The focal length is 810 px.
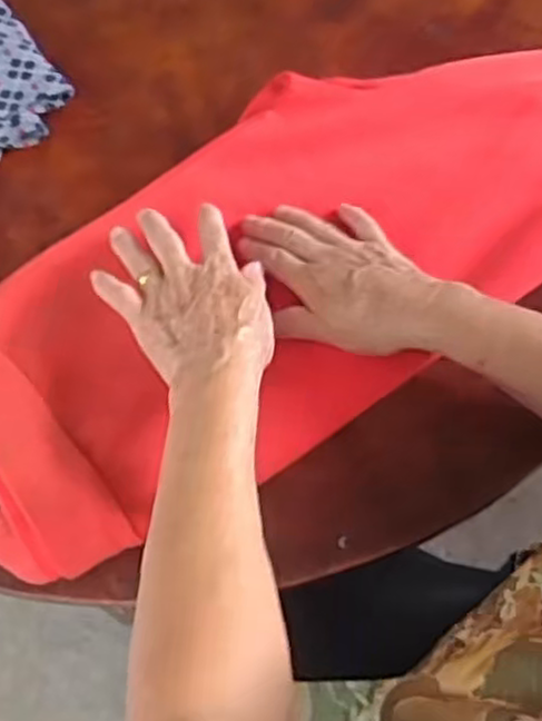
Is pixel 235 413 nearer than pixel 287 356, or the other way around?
pixel 235 413

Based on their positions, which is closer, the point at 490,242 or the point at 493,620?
the point at 493,620

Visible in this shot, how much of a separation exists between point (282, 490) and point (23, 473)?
0.15 meters

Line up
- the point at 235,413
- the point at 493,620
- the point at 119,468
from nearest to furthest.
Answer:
the point at 493,620, the point at 235,413, the point at 119,468

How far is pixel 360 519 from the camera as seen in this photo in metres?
0.51

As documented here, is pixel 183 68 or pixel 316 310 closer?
pixel 316 310

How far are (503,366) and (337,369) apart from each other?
0.11m

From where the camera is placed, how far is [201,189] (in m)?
0.60

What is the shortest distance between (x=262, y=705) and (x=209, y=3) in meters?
0.63

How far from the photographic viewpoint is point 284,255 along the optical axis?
0.55 meters

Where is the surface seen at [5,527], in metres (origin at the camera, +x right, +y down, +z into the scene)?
(-0.154, 0.095, 0.484)

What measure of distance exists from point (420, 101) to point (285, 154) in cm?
11.6

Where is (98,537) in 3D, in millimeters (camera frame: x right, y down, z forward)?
(-99, 101, 483)

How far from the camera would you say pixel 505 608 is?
34.2cm

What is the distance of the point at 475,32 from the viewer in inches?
27.41

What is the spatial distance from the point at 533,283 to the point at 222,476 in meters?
0.29

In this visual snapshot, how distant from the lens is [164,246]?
532 millimetres

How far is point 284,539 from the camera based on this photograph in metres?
0.50

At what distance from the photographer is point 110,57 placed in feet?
2.30

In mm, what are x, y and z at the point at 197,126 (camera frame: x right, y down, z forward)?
(-63, -201, 675)

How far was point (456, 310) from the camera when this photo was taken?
492 mm

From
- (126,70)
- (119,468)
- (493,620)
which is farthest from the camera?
(126,70)

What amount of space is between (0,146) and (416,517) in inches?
17.28
